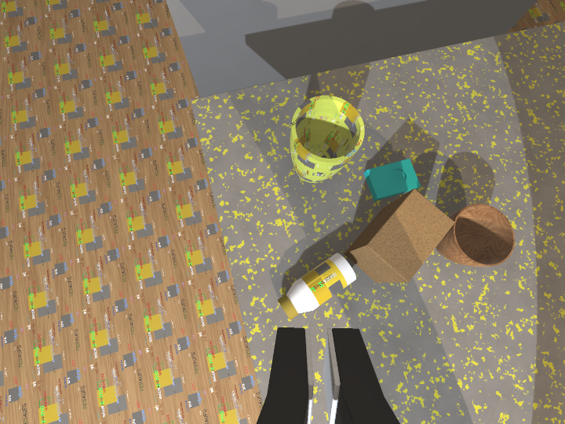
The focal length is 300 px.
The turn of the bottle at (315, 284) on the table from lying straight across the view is 34°.
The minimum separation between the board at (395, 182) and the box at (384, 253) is 1.3 cm.
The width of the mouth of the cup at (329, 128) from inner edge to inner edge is 7.5 cm.
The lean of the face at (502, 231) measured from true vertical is 3°.
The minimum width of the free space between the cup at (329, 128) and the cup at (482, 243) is 15.1 cm.
